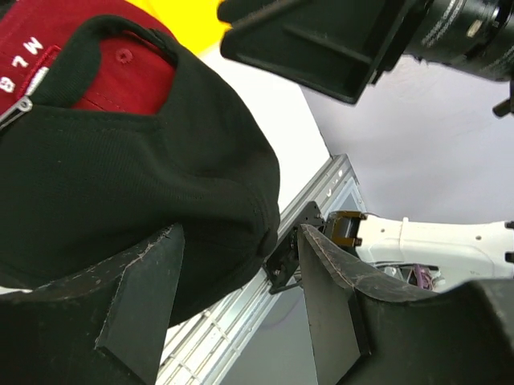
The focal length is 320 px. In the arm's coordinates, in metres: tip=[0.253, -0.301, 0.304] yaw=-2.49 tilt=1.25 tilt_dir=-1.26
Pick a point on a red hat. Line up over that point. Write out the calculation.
Red hat: at (36, 27)
Going straight down, the gripper lands at: (239, 230)
Offset right in the picture ≈ -0.086 m
Offset up in the picture ≈ 0.088 m
Picture right, in the arm's axes = (cos(yaw), sin(yaw)) = (cos(-2.49), sin(-2.49)) = (-0.795, -0.606)
Picture up, in the arm's axes = (-sin(yaw), cos(yaw)) = (0.606, -0.795)
Move = offset right * picture right + offset up * picture up = -0.086 * (-0.795, -0.606) + 0.088 * (0.606, -0.795) = (0.122, -0.018) m
Goal = tip + move = (0.253, -0.301) + (0.122, -0.018) = (0.375, -0.319) m
Length of the move = sqrt(0.122^2 + (-0.018)^2) = 0.123 m
Lined up before the move (within 0.02 m)? 0.123 >= 0.02, so no
